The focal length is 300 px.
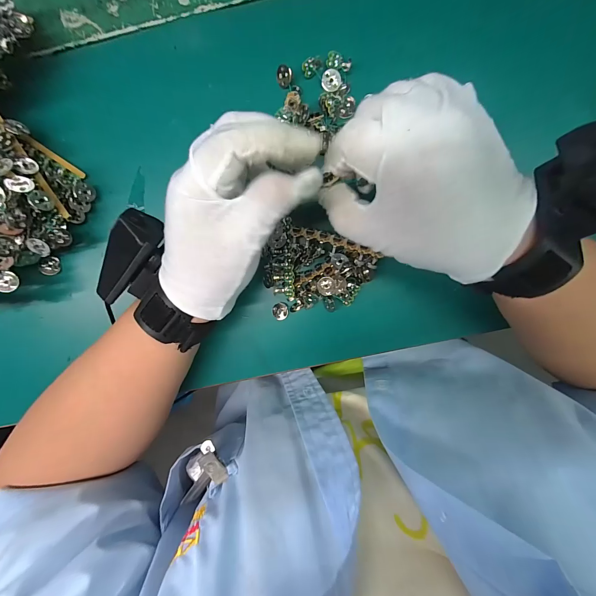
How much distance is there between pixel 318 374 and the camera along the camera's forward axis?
0.297 m

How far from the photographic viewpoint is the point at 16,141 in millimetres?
228

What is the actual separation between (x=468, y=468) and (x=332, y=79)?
0.958 ft

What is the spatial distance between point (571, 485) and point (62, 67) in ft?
1.492

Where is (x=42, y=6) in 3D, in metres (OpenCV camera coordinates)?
(-0.205, -0.233, 0.237)

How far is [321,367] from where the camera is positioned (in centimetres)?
30.3

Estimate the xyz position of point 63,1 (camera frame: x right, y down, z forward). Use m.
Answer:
(-0.187, -0.237, 0.236)

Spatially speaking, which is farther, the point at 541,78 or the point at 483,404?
the point at 541,78

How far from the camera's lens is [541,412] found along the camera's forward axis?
0.193 m

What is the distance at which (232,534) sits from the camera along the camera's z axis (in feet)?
0.587

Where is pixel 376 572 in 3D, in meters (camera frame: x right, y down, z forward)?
(0.041, 0.145, 0.157)

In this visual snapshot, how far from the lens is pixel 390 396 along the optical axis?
0.734 feet

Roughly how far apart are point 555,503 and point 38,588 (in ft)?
0.929

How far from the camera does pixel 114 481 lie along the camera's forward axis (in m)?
0.231

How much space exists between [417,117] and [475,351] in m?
0.217

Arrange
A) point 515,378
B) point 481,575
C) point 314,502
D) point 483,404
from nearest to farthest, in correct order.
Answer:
point 481,575, point 314,502, point 483,404, point 515,378

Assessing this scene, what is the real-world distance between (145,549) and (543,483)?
0.805ft

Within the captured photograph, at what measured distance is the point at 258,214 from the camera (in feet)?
0.508

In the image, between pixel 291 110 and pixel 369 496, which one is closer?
pixel 369 496

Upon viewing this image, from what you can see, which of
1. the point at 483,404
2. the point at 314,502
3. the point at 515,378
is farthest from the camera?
the point at 515,378

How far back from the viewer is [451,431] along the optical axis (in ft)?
0.629

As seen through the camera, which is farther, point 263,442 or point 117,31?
point 117,31

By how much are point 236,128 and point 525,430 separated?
0.236 m
